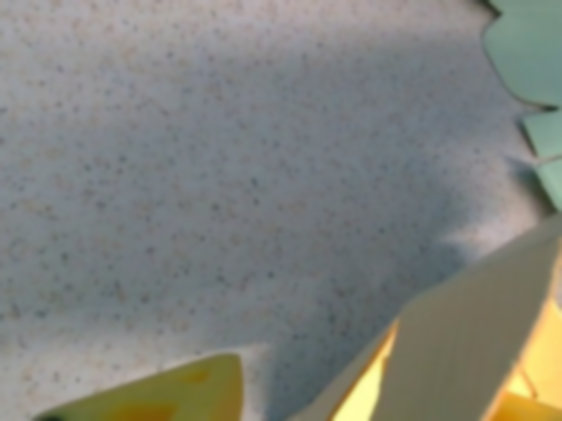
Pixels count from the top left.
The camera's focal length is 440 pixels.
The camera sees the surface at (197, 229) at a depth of 8.7 inches.
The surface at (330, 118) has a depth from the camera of 10.8 inches.
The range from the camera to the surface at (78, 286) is 7.7 inches.
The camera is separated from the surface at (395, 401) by 3.1 inches.
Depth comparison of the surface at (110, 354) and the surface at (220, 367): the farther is the surface at (110, 354).
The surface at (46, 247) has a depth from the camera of 7.8 inches.
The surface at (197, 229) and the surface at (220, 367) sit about 5.7 inches from each other.
